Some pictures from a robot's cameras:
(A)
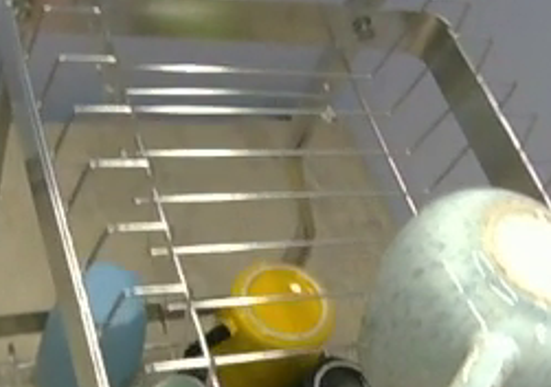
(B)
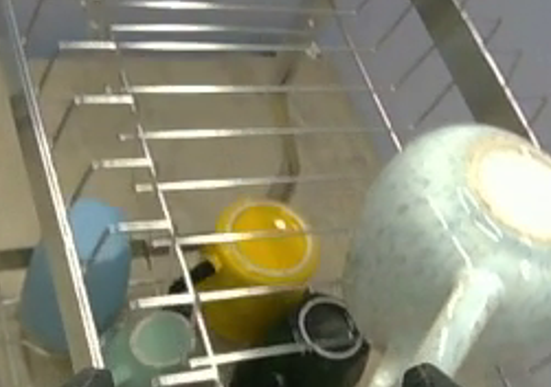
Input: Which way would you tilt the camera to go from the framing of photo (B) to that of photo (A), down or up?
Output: Up.
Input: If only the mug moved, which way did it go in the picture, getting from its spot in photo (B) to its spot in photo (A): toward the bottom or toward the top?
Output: Toward the bottom.
